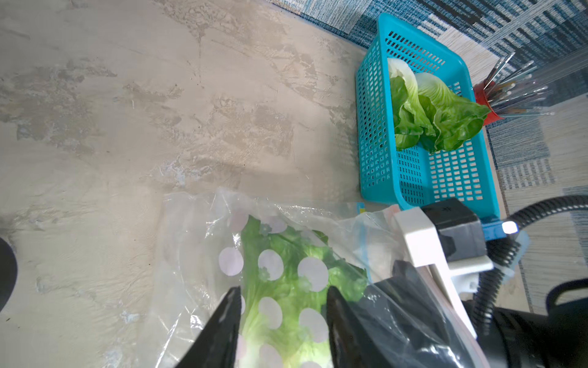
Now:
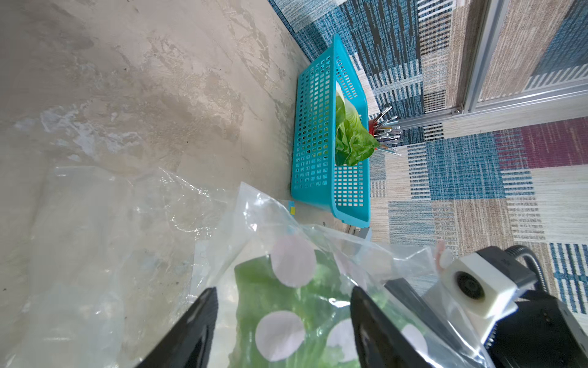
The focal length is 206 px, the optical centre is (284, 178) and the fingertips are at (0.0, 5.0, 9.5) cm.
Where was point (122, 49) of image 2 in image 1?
[196, 115]
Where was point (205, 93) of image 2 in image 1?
[255, 124]
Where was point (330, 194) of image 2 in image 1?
[393, 188]
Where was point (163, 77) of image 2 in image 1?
[223, 123]
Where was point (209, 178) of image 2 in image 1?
[266, 189]
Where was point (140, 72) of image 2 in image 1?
[208, 126]
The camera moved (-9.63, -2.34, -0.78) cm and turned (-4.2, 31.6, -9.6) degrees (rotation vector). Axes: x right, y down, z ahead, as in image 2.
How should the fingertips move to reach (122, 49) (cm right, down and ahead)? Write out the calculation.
Same point in image 1: (196, 115)
Lens distortion: small
With the camera's turn undone = (196, 115) rotated by (4.2, -31.6, 9.6) degrees = (11, 20)
Parallax in x = 11 - 122 = -111 px
Pixels from centre = 11 - 284 = -273 px
Depth = (focal length * move right - pixels from centre * move ahead) / parallax = (206 * (-9.63) - (-273) * (-0.78)) / (-111) = (-1983.78 - 212.94) / (-111) = -2196.72 / (-111) = 19.8 cm
Right of the camera: about -15.6 cm
Down from the camera: about -11.6 cm
Offset = (right, down, depth) - fingertips = (-15.6, -11.6, 19.8) - (0.0, 5.0, 9.5) = (-15.6, -16.6, 10.3) cm
Between the fingers? no
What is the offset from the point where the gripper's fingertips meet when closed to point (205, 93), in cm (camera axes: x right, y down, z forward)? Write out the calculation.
Same point in image 1: (255, 124)
Lens distortion: small
With the camera's turn undone = (255, 124) rotated by (4.2, -31.6, 9.6) degrees = (127, 73)
Parallax in x = 127 - 205 = -78 px
Pixels from centre = 127 - 284 = -157 px
Depth = (focal length * move right - pixels from centre * move ahead) / parallax = (206 * (-9.63) - (-157) * (-0.78)) / (-78) = (-1983.78 - 122.46) / (-78) = -2106.24 / (-78) = 27.0 cm
Right of the camera: about -10.3 cm
Down from the camera: about -10.4 cm
Offset = (right, down, depth) - fingertips = (-10.3, -10.4, 27.0) - (0.0, 5.0, 9.5) = (-10.3, -15.4, 17.5) cm
Between the fingers? no
